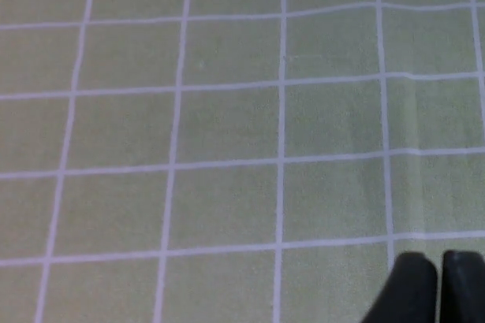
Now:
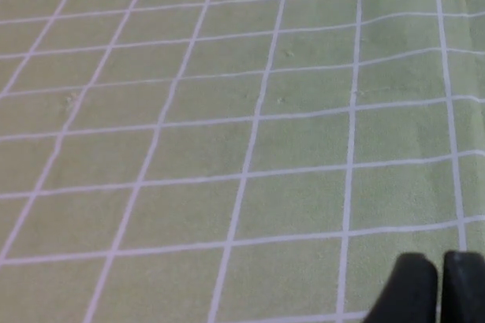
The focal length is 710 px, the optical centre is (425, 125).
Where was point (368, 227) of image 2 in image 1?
[301, 239]
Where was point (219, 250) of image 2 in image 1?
[155, 261]
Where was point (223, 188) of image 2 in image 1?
[151, 182]
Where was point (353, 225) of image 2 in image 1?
[286, 236]
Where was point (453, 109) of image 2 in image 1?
[387, 90]
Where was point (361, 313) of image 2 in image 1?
out of view
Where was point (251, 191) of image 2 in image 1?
[181, 187]
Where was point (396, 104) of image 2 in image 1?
[328, 78]
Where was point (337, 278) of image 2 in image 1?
[272, 298]
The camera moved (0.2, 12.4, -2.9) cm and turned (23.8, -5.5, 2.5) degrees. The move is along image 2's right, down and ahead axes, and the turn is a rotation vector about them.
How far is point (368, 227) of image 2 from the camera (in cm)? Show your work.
Match in image 1: (301, 239)
Lens distortion: small
Without the rotation = (301, 239) rotated by (-23.8, 5.5, -2.5) degrees = (369, 586)
Shift in y = 586 - 227 = 359 px
Pixels from centre = 586 - 125 = 461 px
Depth = (focal length · move down - pixels from centre · move ahead) / shift = (710 · 12.4 - 461 · (-2.9)) / 359 = (8804 - (-1336.9)) / 359 = 10140.9 / 359 = 28.2 cm
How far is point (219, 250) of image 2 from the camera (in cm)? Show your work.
Match in image 1: (155, 261)
Lens distortion: small
Without the rotation = (155, 261) rotated by (-23.8, 5.5, -2.5) degrees = (202, 617)
Shift in y = 617 - 250 = 367 px
Pixels from centre = 617 - 125 = 492 px
Depth = (focal length · move down - pixels from centre · move ahead) / shift = (710 · 12.4 - 492 · (-2.9)) / 367 = (8804 - (-1426.8)) / 367 = 10230.8 / 367 = 27.9 cm
